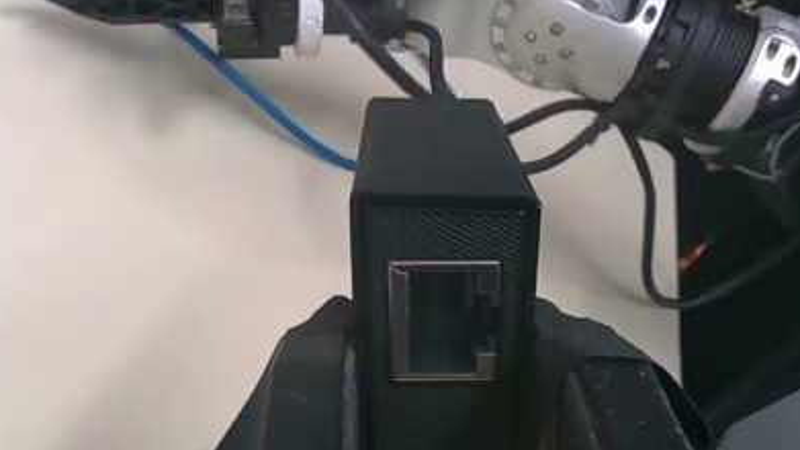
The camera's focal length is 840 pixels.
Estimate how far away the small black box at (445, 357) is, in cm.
8.4
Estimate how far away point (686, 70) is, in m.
0.330
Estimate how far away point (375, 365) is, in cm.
8.5
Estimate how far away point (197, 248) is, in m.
0.303
